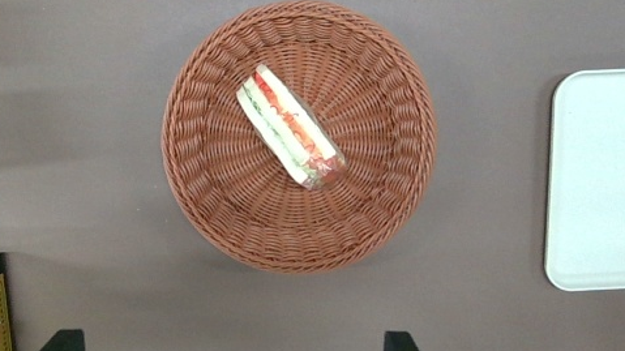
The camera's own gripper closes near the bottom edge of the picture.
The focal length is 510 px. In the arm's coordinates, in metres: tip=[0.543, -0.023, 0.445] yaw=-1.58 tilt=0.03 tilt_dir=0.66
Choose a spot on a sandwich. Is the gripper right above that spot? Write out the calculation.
Sandwich: at (289, 129)
Spot straight below the gripper: (271, 169)
Error right in the picture ≈ 0.021 m
Error up in the picture ≈ 0.050 m
Picture right, in the arm's axes = (cos(yaw), sin(yaw)) = (cos(-1.58), sin(-1.58)) = (-0.009, -1.000)
Picture up, in the arm's axes = (-sin(yaw), cos(yaw)) = (1.000, -0.009)
Move = error right × picture right + error up × picture up = 0.021 × (-0.009, -1.000) + 0.050 × (1.000, -0.009) = (0.050, -0.021) m
New position = tip + move = (0.543, -0.023) + (0.050, -0.021) = (0.593, -0.044) m
Length of the move = √(0.050² + (-0.021)²) = 0.054 m
Lined up (within 0.02 m)? 0.054 ≥ 0.02, so no
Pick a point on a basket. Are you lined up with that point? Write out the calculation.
Basket: at (200, 163)
Spot straight below the gripper: (271, 169)
Error right in the picture ≈ -0.081 m
Error up in the picture ≈ 0.008 m
Picture right, in the arm's axes = (cos(yaw), sin(yaw)) = (cos(-1.58), sin(-1.58)) = (-0.009, -1.000)
Picture up, in the arm's axes = (-sin(yaw), cos(yaw)) = (1.000, -0.009)
Move = error right × picture right + error up × picture up = -0.081 × (-0.009, -1.000) + 0.008 × (1.000, -0.009) = (0.009, 0.081) m
New position = tip + move = (0.543, -0.023) + (0.009, 0.081) = (0.552, 0.058) m
Length of the move = √(0.009² + 0.081²) = 0.081 m
Lined up (within 0.02 m)? 0.081 ≥ 0.02, so no
